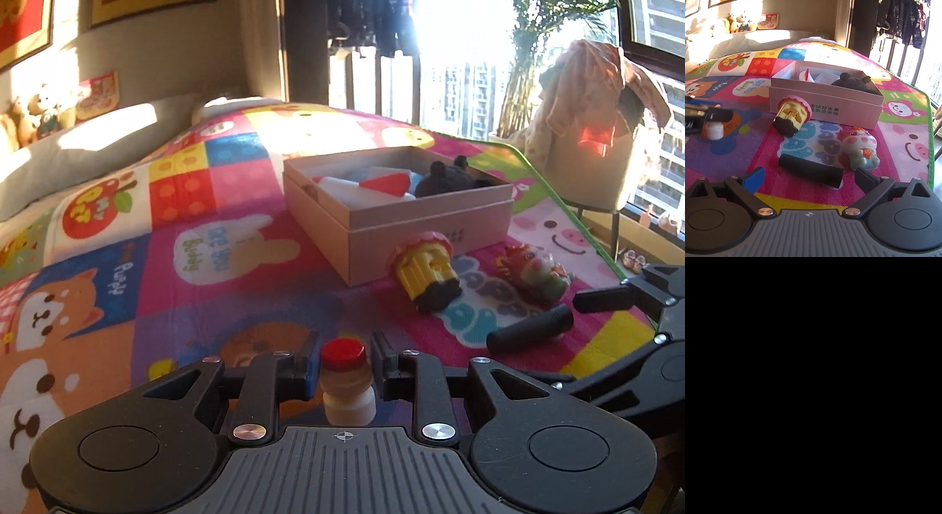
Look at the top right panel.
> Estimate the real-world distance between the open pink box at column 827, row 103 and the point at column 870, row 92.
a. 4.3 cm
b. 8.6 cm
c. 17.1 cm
b
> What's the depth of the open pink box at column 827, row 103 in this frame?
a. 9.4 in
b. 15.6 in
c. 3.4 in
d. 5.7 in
a
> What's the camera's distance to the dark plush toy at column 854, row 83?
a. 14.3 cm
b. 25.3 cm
b
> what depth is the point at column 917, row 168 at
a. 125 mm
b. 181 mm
b
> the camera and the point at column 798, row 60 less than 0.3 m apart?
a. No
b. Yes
a
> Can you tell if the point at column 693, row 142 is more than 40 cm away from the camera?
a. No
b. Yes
a
